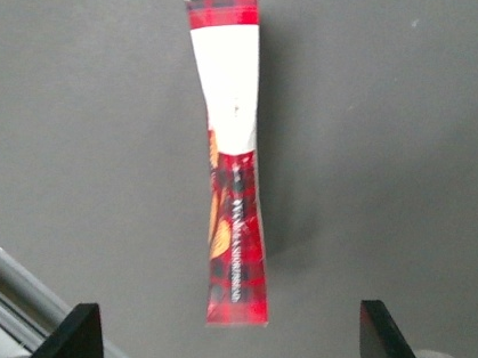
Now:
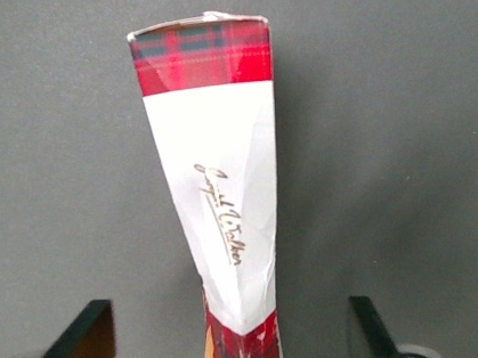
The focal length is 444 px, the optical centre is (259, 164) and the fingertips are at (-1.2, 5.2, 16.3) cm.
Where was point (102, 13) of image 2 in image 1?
out of view
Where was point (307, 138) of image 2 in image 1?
[286, 76]
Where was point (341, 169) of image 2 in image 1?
[308, 98]
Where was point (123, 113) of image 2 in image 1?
[167, 53]
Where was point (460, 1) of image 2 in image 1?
out of view
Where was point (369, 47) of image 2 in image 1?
[328, 17]
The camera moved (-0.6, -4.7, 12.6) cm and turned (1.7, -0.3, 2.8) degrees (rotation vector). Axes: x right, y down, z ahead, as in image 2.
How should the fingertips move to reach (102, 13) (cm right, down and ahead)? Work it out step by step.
Same point in image 1: out of view, so can't triangulate
Depth: about 22.1 cm
Right of the camera = (x - centre x) * depth / focal length = (102 - 259) * 22.1 / 444 = -7.8 cm
Down from the camera = (y - centre y) * depth / focal length = (13 - 164) * 22.1 / 444 = -7.5 cm
From the fingertips = (right, down, depth) - fingertips = (-7.8, -7.5, 22.1) - (-1.2, 5.2, 16.3) = (-6.6, -12.7, 5.8) cm
Between the fingers? no
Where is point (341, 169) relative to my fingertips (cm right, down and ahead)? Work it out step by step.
Same point in image 1: (308, 98)
Lens distortion: small
Corrected for the turn = (308, 98) rotated by (-1.7, 0.3, -2.8) degrees = (307, 109)
Disparity in y = 109 - 169 = -60 px
Pixels from centre = 109 - 164 = -55 px
Depth = (focal length * move down - pixels from centre * move ahead) / disparity = (444 * (-4.7) - (-55) * 12.6) / (-60) = (-2086.8 - (-693)) / (-60) = -1393.8 / (-60) = 23.2 cm
Right of the camera = (x - centre x) * depth / focal length = (341 - 259) * 23.2 / 444 = 4.3 cm
Down from the camera = (y - centre y) * depth / focal length = (169 - 164) * 23.2 / 444 = 0.3 cm
From the fingertips = (right, down, depth) - fingertips = (4.3, 0.3, 23.2) - (-1.2, 5.2, 16.3) = (5.5, -4.9, 6.9) cm
Between the fingers? no
